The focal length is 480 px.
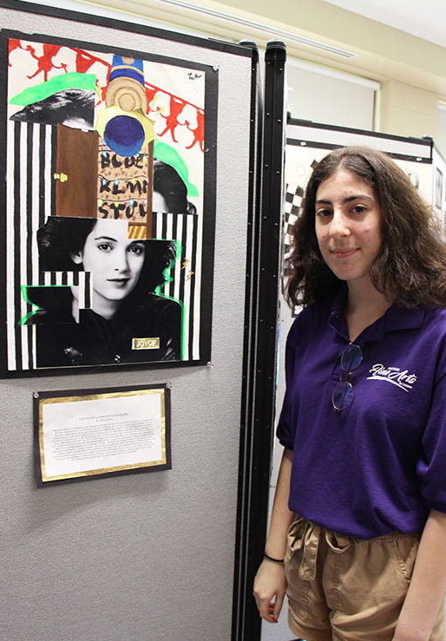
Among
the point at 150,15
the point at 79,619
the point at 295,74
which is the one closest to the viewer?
the point at 79,619

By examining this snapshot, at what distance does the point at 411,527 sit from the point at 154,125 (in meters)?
0.86

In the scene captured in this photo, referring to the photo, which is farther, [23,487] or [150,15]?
[150,15]

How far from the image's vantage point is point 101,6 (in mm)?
2555

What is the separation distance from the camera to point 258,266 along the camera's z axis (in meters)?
1.07

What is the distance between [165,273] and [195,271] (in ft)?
0.22

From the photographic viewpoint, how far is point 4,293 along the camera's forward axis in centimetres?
87

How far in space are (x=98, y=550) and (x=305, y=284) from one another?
2.33 ft

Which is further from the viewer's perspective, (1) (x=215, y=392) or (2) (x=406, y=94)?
(2) (x=406, y=94)

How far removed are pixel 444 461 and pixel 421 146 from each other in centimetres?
116

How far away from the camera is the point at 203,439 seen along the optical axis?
105 centimetres

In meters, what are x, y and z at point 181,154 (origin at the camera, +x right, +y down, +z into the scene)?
(-0.08, -0.33, 0.96)

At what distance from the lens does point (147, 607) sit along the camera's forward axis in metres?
1.03

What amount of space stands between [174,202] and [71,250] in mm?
225

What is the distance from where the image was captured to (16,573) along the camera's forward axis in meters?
0.92

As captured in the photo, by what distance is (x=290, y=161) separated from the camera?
140 centimetres

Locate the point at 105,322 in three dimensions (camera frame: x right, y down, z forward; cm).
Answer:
(-23, 0, 94)

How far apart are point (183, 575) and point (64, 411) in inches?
18.1

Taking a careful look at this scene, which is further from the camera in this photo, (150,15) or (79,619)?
(150,15)

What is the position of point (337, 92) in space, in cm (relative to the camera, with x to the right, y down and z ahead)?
(84, -167, 352)

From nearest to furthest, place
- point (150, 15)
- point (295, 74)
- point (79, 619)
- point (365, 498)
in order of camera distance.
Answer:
point (365, 498)
point (79, 619)
point (150, 15)
point (295, 74)

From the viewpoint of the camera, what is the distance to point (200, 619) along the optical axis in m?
1.07

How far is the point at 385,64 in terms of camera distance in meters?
3.43
